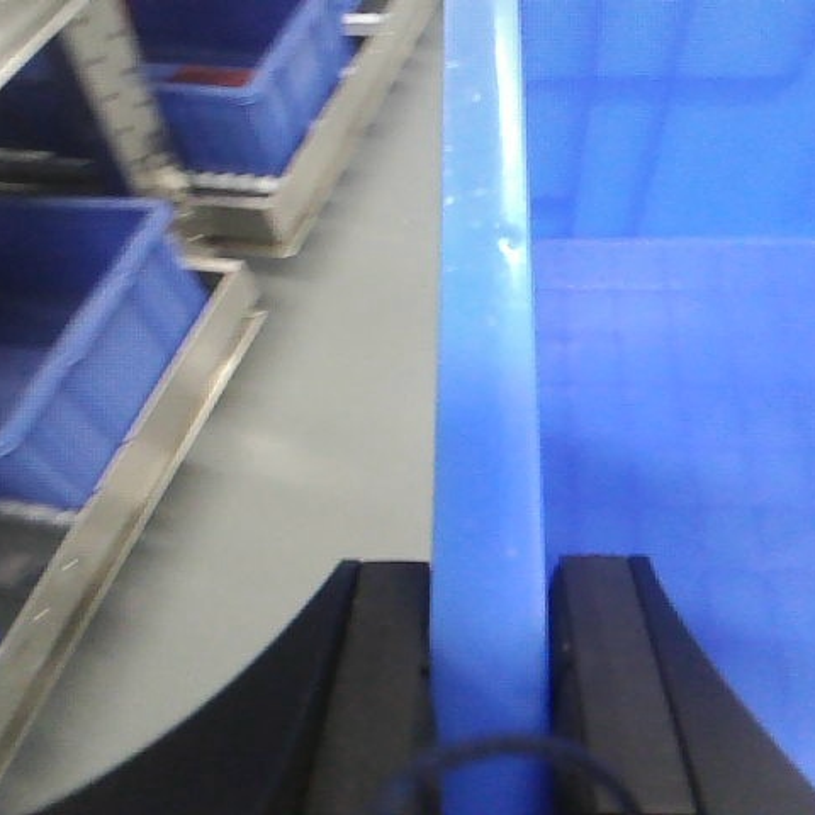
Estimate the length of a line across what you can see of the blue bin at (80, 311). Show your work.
Real size ≈ 42.3 cm
Edge pixels: (80, 201), (80, 505)
Size in pixels = 505 - 201 = 304 px
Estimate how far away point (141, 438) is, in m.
1.106
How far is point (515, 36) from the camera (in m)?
0.160
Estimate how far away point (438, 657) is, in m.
0.094
